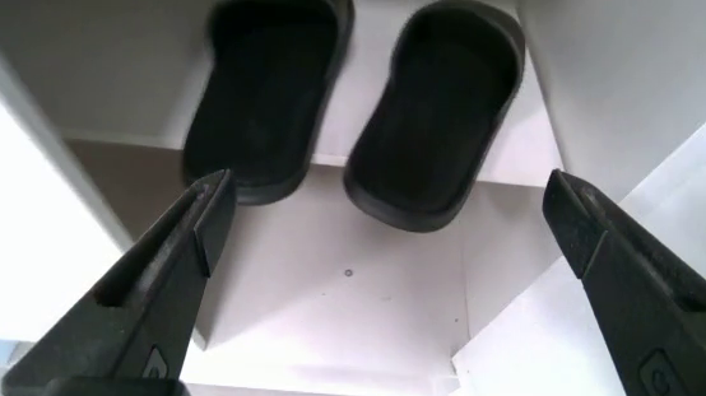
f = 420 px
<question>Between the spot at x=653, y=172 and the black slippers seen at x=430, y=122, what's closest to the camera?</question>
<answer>The spot at x=653, y=172</answer>
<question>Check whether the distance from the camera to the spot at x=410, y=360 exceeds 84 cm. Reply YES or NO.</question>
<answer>NO</answer>
